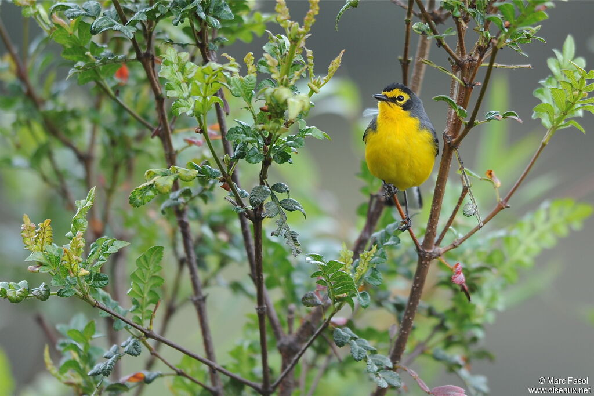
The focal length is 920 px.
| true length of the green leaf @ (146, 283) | 2 inches. |
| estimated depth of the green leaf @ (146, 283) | 23 inches. |
